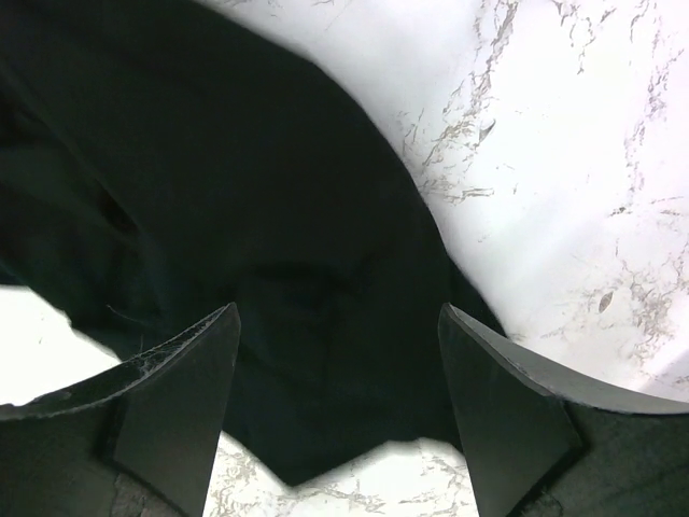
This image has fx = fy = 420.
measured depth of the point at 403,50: 9.9 inches
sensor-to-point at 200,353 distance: 4.4 inches
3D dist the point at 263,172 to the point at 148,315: 4.6 inches
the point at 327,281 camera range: 9.9 inches
